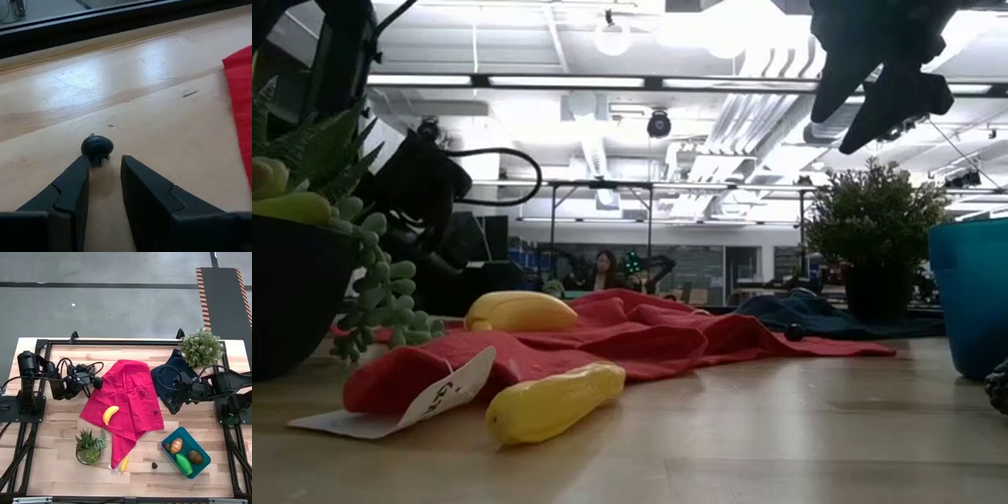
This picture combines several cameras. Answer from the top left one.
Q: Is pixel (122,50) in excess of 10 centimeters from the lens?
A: yep
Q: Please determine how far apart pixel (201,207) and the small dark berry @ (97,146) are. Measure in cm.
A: 5.8 centimeters
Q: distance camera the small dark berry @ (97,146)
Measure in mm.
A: 110 millimeters
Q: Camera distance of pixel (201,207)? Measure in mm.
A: 65 millimeters
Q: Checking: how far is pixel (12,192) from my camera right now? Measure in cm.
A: 9.8 centimeters
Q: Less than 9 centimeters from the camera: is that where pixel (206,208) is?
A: yep
